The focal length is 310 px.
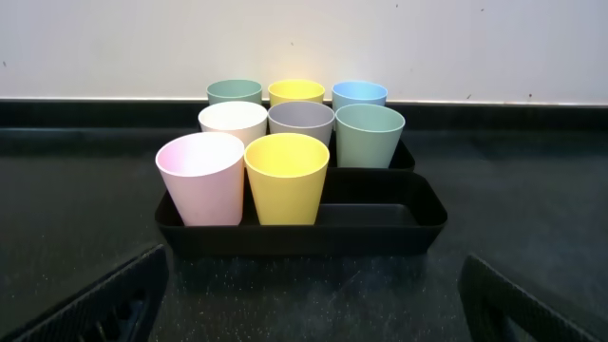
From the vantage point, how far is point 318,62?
0.452m

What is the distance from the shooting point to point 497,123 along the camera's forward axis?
501mm

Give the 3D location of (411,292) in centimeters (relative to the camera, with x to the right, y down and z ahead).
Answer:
(9.6, 10.1, 25.7)

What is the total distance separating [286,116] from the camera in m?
0.382

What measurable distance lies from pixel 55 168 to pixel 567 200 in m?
0.643

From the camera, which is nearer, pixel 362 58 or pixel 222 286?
pixel 222 286

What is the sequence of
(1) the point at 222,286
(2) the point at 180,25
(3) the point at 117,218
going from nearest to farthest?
1. (1) the point at 222,286
2. (3) the point at 117,218
3. (2) the point at 180,25

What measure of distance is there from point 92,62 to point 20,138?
0.164 metres

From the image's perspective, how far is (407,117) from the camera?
488 mm

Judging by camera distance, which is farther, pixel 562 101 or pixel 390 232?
pixel 562 101

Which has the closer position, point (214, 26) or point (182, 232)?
point (182, 232)

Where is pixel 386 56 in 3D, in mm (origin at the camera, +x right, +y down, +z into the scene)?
(131, -169, 451)

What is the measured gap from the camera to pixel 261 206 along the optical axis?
0.270 meters

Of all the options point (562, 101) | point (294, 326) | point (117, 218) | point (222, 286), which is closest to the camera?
point (294, 326)

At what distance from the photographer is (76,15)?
0.414 meters

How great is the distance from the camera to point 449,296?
25.4 cm

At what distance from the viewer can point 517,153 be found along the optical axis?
1.496ft

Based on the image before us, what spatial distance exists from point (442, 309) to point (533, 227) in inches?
6.51

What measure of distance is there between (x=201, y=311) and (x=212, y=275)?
35mm

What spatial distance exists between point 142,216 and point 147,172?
3.42 inches

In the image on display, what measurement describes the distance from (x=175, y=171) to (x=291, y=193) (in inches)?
4.27

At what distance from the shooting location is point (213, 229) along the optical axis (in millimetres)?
258

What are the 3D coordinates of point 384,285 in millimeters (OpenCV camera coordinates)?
(74, 97, 262)
